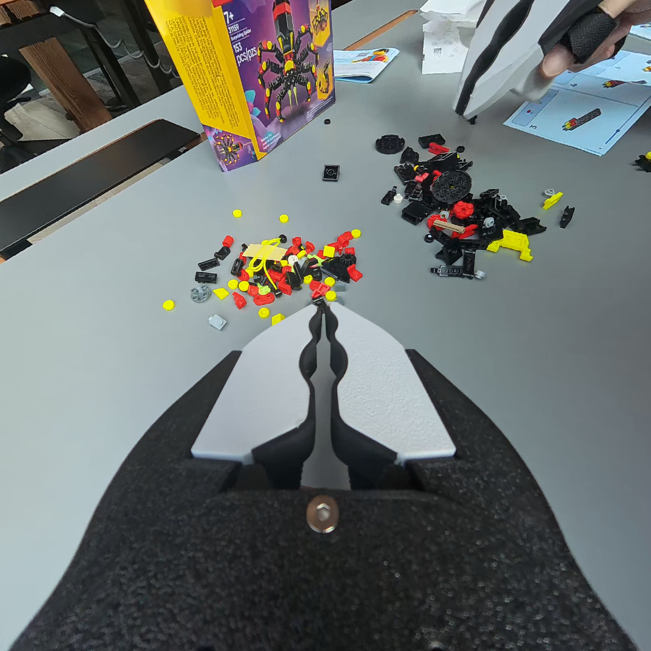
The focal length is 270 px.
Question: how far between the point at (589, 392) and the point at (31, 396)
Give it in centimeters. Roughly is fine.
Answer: 35 centimetres

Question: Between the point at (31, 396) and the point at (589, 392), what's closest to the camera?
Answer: The point at (589, 392)

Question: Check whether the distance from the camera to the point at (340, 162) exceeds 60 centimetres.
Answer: No

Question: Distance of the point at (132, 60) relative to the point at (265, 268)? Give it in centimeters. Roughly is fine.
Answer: 390 centimetres

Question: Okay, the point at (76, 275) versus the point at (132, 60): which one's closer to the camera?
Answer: The point at (76, 275)

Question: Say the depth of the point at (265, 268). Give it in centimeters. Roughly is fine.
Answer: 21 centimetres

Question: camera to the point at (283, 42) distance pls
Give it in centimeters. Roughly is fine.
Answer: 27 centimetres

